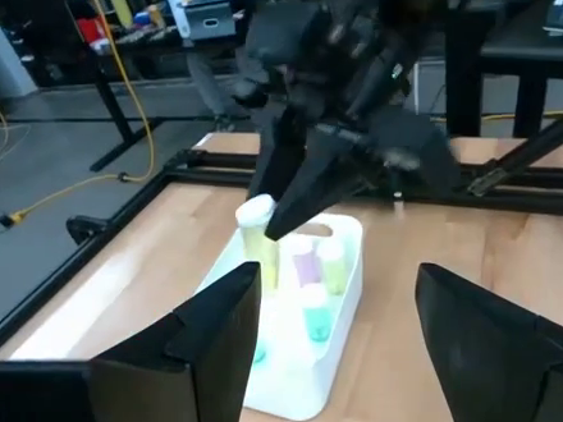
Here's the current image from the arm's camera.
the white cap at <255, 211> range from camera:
0.28 m
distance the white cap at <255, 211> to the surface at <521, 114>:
1.36 m
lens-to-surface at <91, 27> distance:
2.41 m
